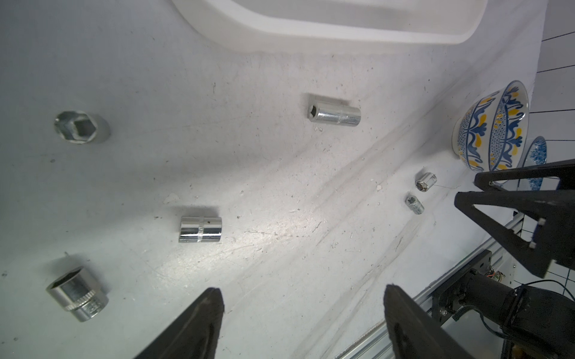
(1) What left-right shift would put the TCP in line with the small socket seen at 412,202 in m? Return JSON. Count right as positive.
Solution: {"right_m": 0.154}
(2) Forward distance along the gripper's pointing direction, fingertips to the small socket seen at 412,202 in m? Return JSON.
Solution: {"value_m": 0.162}
